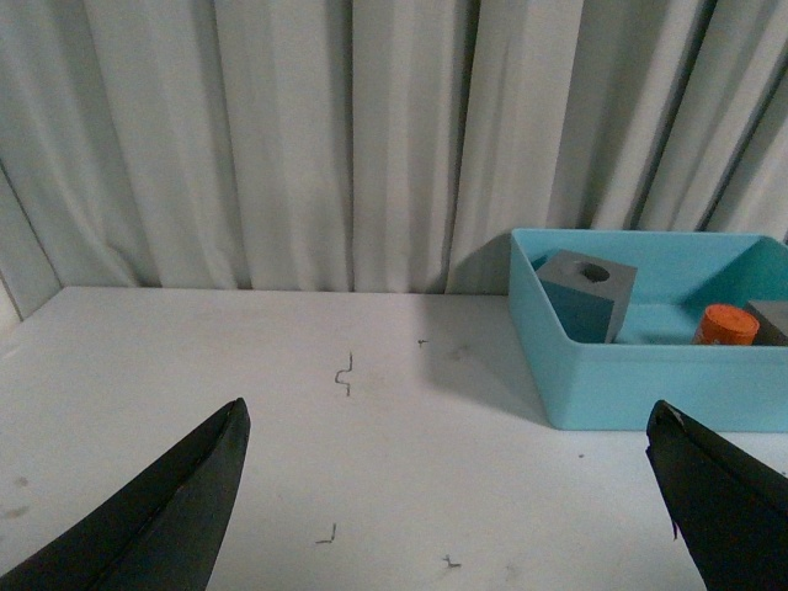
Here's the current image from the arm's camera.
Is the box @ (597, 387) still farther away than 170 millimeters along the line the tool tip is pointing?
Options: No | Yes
Yes
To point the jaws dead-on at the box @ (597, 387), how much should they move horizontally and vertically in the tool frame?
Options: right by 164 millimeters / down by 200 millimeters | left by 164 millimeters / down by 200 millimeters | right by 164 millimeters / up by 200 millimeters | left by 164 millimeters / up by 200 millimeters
right by 164 millimeters / down by 200 millimeters
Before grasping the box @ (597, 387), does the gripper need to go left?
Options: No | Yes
No
